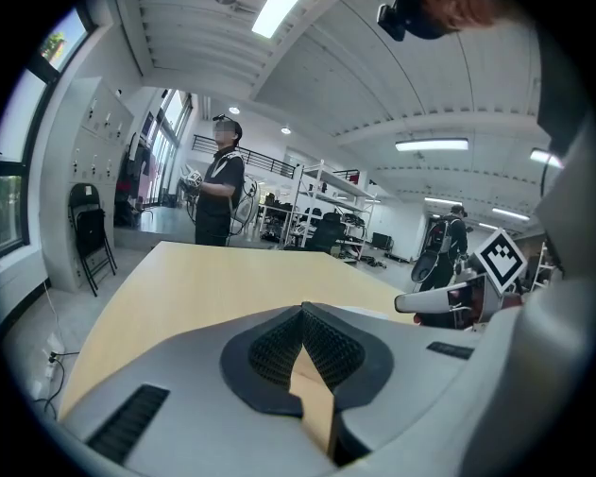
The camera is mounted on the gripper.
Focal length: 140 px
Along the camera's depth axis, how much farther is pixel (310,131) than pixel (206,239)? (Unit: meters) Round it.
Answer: ~1.4 metres
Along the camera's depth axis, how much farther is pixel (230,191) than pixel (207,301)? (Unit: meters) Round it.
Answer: ~0.6 metres
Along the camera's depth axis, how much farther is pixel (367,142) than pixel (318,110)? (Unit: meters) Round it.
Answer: ~0.5 metres
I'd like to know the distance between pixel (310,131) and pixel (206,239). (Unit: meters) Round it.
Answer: ~2.7 metres
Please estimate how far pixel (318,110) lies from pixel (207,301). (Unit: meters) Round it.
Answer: ~2.9 metres
